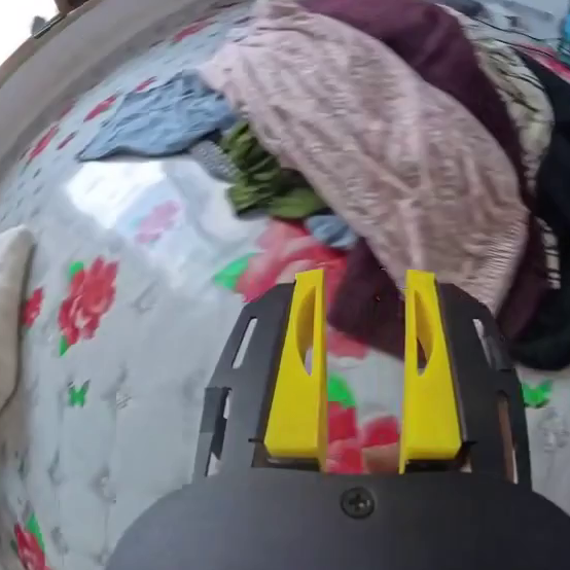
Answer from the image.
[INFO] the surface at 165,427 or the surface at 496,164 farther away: The surface at 165,427
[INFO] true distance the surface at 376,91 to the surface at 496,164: 13.7 centimeters
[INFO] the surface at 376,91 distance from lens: 23.5 centimeters
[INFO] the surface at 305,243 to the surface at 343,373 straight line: 15.5 centimeters
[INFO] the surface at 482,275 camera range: 21.2 centimeters
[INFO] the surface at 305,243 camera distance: 33.6 centimeters
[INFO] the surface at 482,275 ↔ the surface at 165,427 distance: 36.4 centimeters
